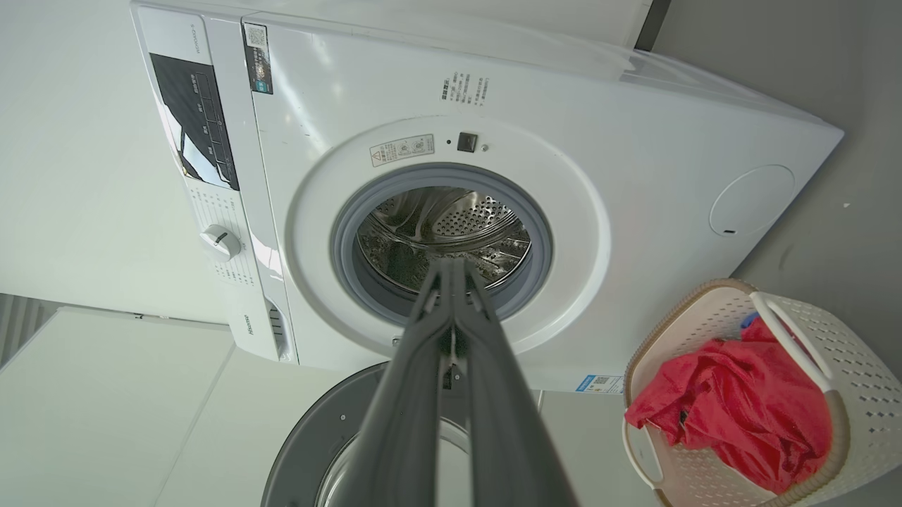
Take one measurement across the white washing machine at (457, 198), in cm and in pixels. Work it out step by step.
Actual size ≈ 81.2 cm
Edges: (181, 174), (768, 227)
Apparent size = √((768 − 181)² + (227 − 174)²) = 589 px
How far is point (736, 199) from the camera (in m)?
0.451
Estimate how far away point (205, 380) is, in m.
1.348
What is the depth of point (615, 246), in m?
0.498
